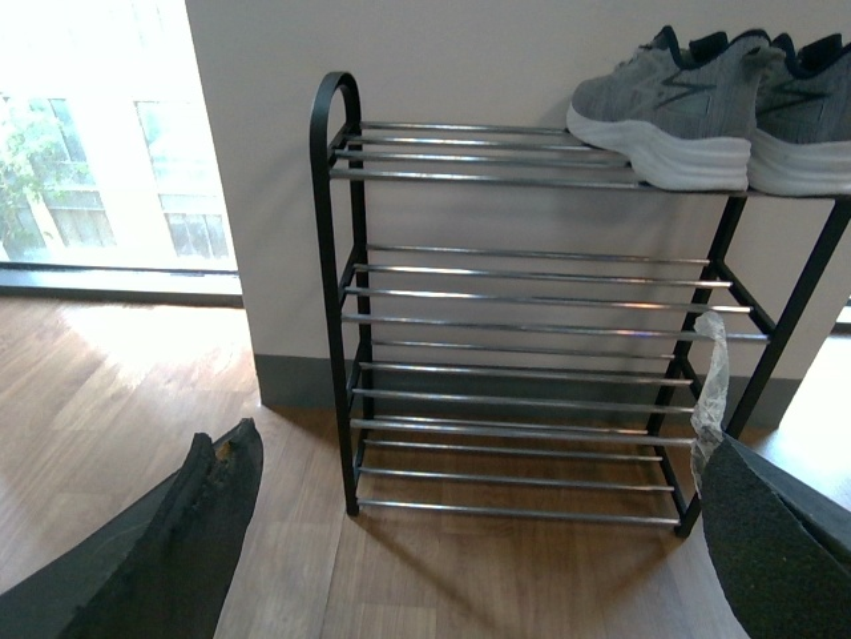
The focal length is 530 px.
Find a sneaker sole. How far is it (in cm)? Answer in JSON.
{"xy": [672, 163], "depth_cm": 39.8}
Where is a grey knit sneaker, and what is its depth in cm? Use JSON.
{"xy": [672, 109], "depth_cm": 39.1}
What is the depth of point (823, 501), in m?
0.075
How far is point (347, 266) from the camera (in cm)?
59.9
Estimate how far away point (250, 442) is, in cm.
9.4
